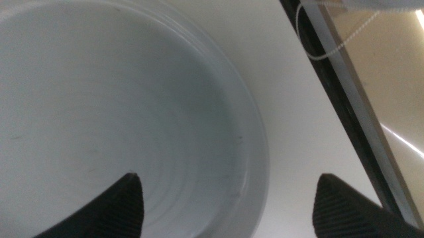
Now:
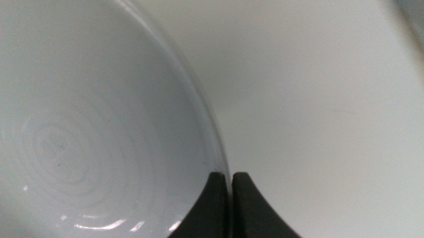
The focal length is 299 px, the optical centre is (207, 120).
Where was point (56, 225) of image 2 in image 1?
out of view
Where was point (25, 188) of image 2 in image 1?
out of view
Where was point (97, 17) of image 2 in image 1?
out of view
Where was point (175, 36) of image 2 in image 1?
out of view
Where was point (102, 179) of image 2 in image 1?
out of view
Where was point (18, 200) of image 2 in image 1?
out of view
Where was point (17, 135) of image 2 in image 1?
out of view
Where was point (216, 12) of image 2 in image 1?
out of view
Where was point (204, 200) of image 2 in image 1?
on the gripper
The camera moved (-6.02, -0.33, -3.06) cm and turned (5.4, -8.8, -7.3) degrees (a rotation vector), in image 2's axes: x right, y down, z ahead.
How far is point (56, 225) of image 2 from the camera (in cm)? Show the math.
In image 1: out of view, so can't triangulate
Depth ≈ 17.9 cm
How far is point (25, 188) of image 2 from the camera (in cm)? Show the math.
In image 1: out of view, so can't triangulate
Depth ≈ 18.5 cm
